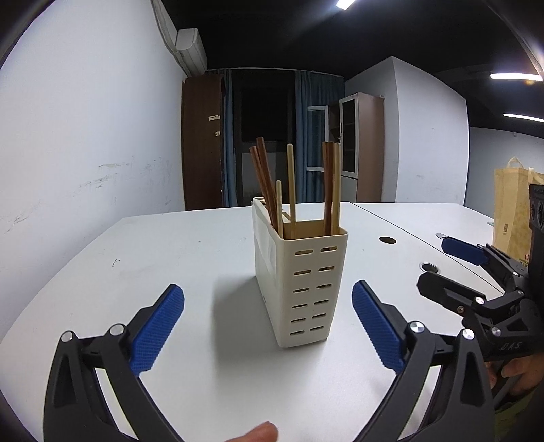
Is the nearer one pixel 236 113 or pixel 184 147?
pixel 184 147

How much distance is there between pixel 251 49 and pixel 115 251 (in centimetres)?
296.0

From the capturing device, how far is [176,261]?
1.599 ft

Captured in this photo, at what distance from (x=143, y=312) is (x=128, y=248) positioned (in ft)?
2.007

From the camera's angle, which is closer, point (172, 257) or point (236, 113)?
point (172, 257)

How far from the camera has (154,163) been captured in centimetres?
136.1

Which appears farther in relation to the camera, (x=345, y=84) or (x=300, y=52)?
(x=345, y=84)

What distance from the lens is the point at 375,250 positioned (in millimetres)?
528

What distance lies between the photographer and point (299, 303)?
0.224 metres

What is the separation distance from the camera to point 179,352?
0.237m

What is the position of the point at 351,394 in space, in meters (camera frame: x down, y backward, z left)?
(0.194, -0.175, -0.096)

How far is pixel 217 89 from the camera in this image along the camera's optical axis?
1.878 metres

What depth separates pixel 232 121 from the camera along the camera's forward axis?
9.454ft

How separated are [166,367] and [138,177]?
49.60 inches

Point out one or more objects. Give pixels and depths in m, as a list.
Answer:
- white table [135, 272]: 0.428 m

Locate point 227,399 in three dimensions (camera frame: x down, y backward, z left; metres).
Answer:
(0.195, -0.178, 0.047)

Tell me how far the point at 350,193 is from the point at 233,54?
2.522m

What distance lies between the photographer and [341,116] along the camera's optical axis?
235.3cm
